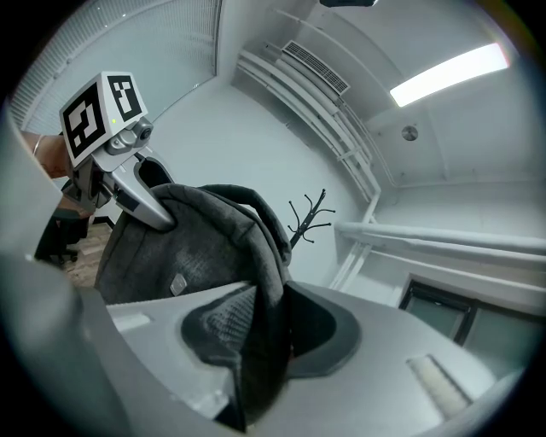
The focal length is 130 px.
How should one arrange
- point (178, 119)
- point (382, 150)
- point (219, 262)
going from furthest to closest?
point (382, 150) > point (178, 119) > point (219, 262)

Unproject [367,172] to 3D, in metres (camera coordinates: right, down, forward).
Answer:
(1.391, -0.669, 1.629)

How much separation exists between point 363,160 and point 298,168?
97.4cm

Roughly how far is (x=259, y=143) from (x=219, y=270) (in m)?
1.805

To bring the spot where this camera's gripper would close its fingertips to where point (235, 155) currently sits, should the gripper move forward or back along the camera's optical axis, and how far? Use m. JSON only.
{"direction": "forward", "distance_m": 1.383}

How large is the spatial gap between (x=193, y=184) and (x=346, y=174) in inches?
97.71

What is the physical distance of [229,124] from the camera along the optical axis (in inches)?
56.28

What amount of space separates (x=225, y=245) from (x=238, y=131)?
6.016 feet

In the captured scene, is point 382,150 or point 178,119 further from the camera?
point 382,150

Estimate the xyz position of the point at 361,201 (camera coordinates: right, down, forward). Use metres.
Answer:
(1.770, -0.317, 2.325)

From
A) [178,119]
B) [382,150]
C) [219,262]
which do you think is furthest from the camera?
[382,150]

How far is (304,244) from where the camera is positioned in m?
1.888

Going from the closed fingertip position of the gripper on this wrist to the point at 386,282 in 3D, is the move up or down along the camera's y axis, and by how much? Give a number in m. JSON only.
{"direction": "down", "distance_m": 0.814}

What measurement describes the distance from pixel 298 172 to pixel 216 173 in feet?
3.658

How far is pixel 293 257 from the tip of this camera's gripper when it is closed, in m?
1.829

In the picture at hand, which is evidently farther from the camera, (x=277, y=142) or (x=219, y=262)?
(x=277, y=142)

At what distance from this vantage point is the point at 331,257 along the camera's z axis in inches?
82.62

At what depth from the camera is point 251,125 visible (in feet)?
5.026

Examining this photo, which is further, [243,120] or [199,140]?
[243,120]

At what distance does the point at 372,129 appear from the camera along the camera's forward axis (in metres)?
1.446

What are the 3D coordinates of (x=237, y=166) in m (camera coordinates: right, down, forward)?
(-0.458, -0.629, 1.506)

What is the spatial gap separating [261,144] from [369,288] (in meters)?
2.491

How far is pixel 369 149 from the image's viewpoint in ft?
5.302

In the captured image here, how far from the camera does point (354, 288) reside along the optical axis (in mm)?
1602

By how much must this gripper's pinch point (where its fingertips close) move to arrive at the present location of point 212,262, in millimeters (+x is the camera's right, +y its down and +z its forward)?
(-54, -8, 11)

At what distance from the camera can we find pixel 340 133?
1.403 meters

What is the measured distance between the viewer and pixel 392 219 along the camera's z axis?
1.569 m
